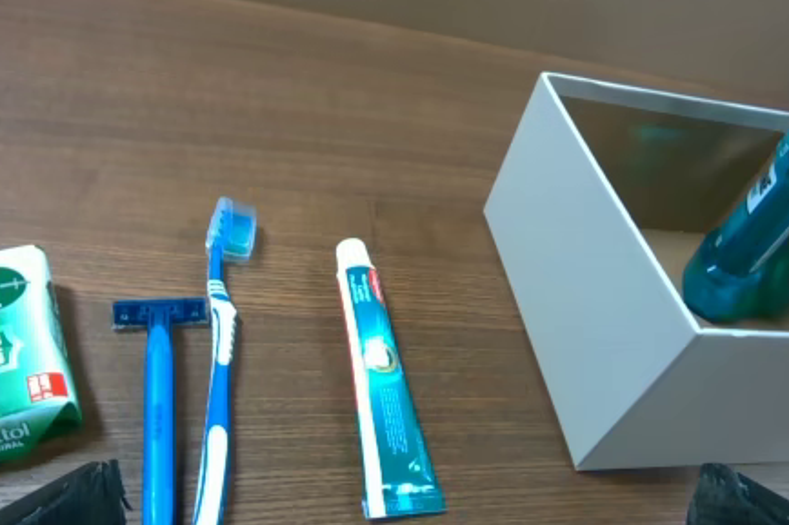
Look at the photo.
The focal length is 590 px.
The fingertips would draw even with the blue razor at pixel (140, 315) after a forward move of 164 mm.
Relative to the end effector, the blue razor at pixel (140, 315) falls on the left.
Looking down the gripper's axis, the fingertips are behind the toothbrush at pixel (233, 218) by 234 mm.
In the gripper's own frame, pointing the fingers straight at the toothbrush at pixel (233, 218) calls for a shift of 97 mm left and 38 mm down.
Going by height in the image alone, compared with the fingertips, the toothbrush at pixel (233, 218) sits higher.
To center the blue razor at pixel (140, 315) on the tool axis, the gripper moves 123 mm left and 59 mm down.
